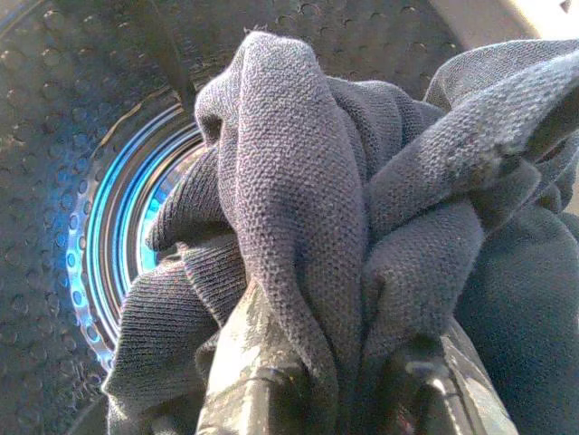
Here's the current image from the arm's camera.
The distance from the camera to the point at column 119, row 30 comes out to 16.4 in.
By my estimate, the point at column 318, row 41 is 16.5 in from the camera.
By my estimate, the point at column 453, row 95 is 3.9 in from the camera.
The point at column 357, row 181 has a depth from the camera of 2.5 in.
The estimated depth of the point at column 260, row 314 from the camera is 2.5 in.
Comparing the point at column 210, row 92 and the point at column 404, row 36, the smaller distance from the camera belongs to the point at column 210, row 92.
